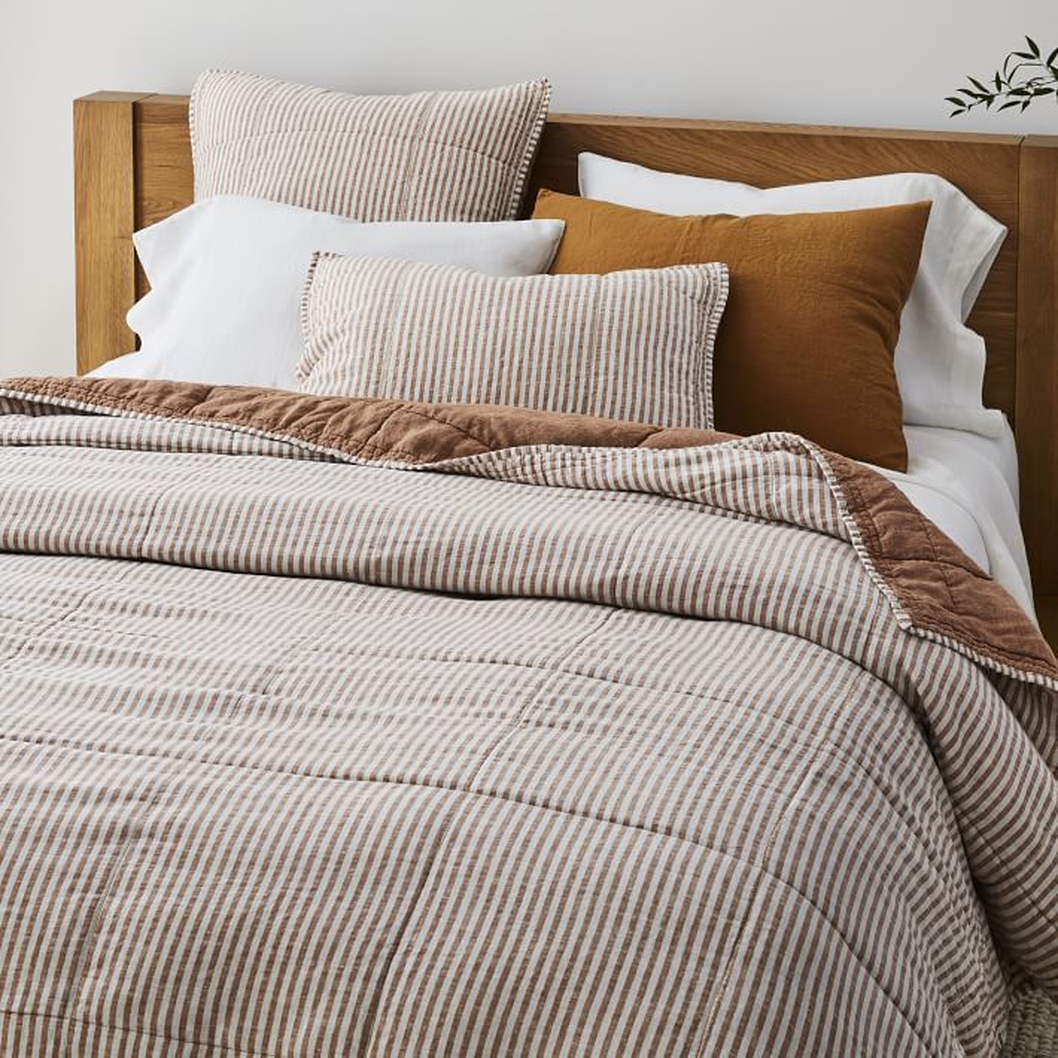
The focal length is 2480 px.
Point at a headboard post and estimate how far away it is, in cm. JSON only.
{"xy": [103, 224], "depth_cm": 463.8}
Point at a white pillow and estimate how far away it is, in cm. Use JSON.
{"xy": [268, 271], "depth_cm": 405.0}
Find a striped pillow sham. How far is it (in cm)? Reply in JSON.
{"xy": [516, 337], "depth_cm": 373.2}
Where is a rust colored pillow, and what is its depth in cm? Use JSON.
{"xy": [781, 310], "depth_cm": 387.6}
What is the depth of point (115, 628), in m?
2.958
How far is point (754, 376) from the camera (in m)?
3.872
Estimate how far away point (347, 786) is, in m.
2.640
